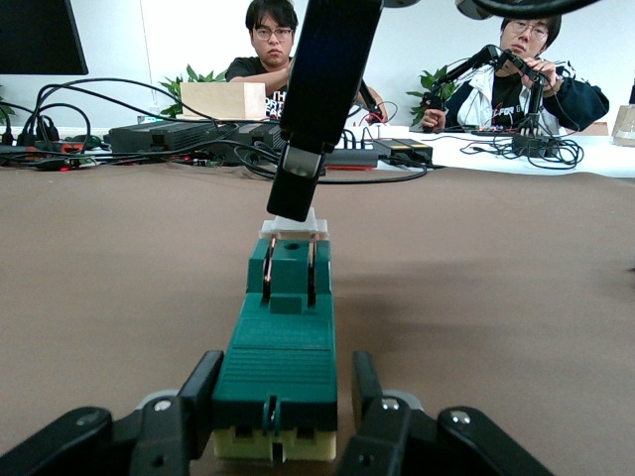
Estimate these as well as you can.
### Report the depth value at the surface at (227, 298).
0.249 metres

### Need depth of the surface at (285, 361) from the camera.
0.145 metres

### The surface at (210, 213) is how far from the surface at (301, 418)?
0.317 metres

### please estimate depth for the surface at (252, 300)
0.182 metres

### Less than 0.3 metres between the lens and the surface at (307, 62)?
yes

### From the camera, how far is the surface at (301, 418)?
0.129 metres

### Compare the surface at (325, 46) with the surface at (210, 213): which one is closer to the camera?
the surface at (325, 46)

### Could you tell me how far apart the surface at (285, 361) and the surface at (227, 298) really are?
0.114 metres

